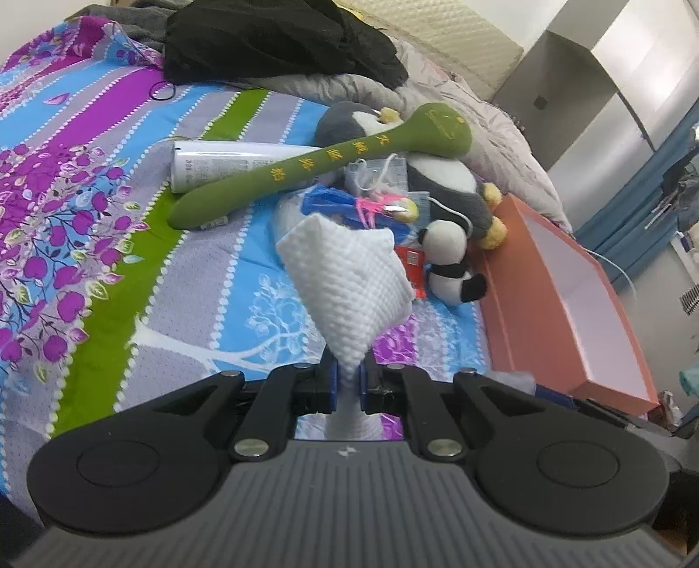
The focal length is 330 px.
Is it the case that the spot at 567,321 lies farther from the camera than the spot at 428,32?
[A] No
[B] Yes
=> A
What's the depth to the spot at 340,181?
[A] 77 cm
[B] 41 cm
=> B
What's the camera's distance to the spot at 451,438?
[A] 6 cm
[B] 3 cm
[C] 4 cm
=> A
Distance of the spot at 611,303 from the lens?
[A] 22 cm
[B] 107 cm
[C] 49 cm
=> C
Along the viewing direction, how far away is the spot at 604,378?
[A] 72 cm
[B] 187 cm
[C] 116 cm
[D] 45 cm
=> D
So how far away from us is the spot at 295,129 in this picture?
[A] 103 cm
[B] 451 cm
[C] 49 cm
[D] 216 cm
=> C
